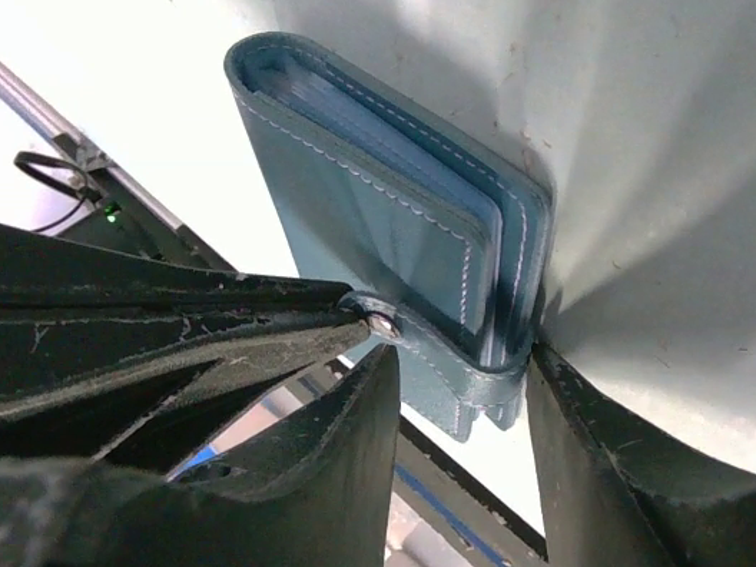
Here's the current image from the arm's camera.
the wallet horizontal offset from tool tip:
0.009 metres left
